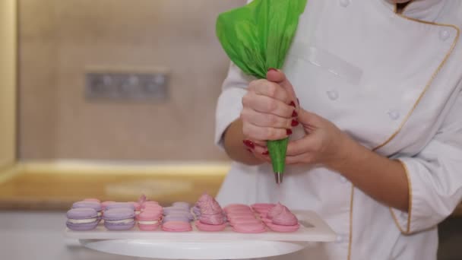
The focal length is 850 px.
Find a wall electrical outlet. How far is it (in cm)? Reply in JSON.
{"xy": [126, 84], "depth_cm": 253.5}
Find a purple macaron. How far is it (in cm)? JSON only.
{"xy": [82, 219], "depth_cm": 112.1}
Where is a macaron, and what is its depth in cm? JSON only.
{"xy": [249, 228], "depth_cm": 113.2}
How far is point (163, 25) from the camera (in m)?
2.54
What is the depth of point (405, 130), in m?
1.38
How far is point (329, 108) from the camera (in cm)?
139.3
